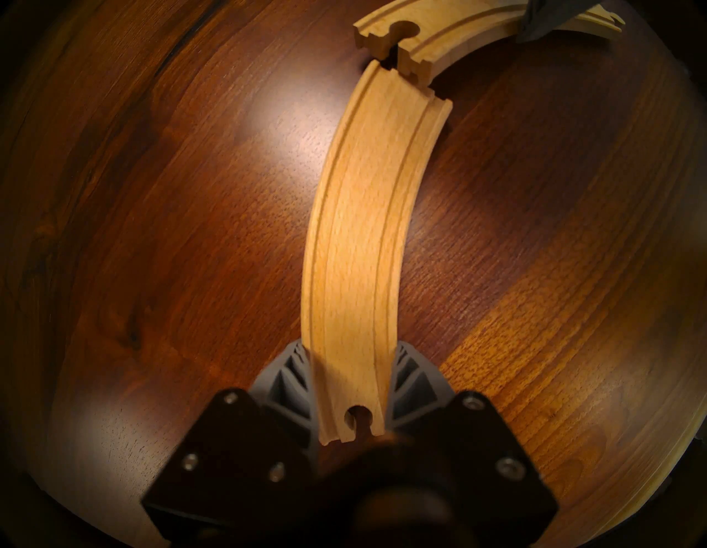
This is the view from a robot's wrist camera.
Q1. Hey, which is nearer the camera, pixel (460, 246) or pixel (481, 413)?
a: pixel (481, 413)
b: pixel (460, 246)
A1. a

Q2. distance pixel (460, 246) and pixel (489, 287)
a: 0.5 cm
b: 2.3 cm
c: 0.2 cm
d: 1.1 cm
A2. b

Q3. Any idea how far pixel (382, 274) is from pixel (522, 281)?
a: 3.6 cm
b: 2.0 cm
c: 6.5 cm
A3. c

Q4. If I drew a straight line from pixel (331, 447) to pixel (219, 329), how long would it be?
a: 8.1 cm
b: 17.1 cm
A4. a

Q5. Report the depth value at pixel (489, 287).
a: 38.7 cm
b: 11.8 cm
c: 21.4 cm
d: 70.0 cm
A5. b

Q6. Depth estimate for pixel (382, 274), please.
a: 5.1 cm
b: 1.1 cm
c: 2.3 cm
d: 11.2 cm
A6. d

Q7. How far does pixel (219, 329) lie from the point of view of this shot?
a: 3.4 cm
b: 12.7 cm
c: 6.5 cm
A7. b

